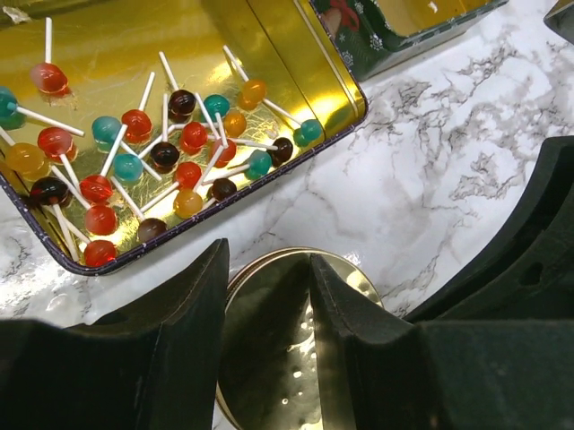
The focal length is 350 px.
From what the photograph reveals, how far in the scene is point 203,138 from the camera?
0.20 meters

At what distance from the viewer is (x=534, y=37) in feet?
1.24

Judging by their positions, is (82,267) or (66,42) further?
(66,42)

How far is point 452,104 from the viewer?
0.31m

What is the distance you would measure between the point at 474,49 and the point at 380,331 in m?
0.36

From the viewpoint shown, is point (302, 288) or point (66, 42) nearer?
point (302, 288)

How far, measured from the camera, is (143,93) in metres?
0.19

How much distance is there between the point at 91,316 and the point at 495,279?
18.3cm

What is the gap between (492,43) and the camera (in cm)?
34.7

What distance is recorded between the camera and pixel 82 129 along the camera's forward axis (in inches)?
7.09

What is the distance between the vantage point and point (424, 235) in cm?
26.9

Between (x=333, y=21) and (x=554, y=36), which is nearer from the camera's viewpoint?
(x=333, y=21)

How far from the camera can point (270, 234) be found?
0.720 ft

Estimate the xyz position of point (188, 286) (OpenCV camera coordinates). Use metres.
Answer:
(-0.029, 0.019, 0.102)

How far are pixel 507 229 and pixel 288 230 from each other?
0.12m

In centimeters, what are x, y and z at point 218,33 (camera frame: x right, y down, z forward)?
(-4.5, -11.8, 22.0)

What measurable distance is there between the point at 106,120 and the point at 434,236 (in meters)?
0.24
